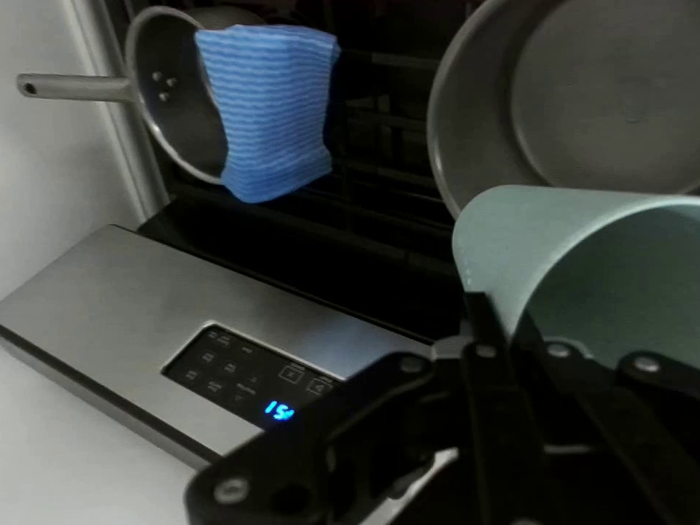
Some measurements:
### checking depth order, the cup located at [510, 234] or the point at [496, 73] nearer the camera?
The cup located at [510, 234]

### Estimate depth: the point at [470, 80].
33.6 cm

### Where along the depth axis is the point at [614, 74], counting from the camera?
33.3 cm

